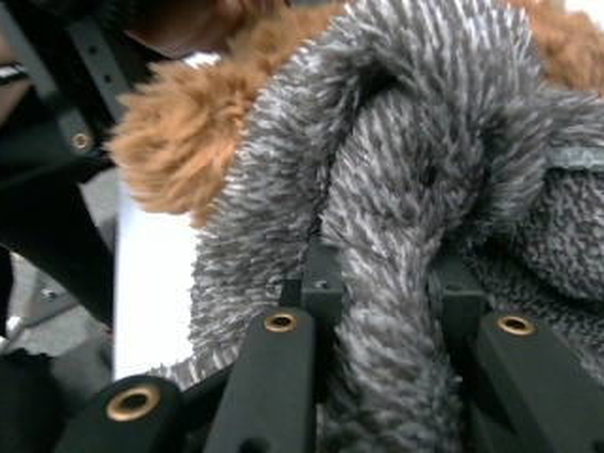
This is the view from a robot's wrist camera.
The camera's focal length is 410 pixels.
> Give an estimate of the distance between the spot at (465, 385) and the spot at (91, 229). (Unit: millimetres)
Roughly 473 mm in a straight line.
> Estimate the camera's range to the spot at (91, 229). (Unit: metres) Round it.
It's roughly 0.47 m from the lens.
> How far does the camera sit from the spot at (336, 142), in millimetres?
It's about 87 mm away.
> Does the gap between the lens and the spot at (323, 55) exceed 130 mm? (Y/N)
N
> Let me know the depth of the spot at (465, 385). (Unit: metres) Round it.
0.07 m, roughly.
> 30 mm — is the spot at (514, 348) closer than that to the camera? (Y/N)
N
